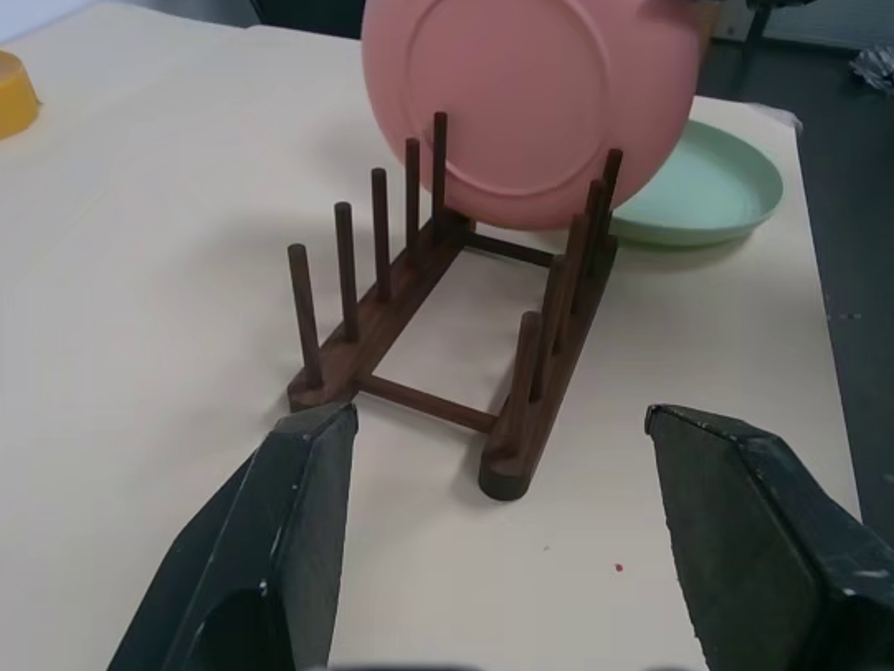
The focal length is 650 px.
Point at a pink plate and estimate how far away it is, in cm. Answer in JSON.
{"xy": [552, 68], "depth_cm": 29.3}
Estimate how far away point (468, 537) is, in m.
0.256
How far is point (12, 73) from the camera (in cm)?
48.7
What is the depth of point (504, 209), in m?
0.350
